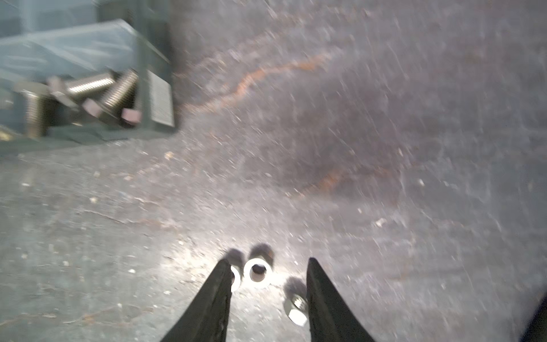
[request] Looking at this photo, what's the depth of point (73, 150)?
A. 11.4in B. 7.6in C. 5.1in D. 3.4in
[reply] B.
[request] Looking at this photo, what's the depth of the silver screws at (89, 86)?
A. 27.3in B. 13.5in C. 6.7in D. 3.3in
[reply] C.
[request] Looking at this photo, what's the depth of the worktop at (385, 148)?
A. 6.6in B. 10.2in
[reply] A.
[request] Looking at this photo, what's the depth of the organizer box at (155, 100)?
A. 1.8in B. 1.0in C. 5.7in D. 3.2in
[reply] C.
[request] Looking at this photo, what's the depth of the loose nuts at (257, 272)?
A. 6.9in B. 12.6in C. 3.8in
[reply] A.
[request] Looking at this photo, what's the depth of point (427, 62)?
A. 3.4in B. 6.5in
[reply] B.
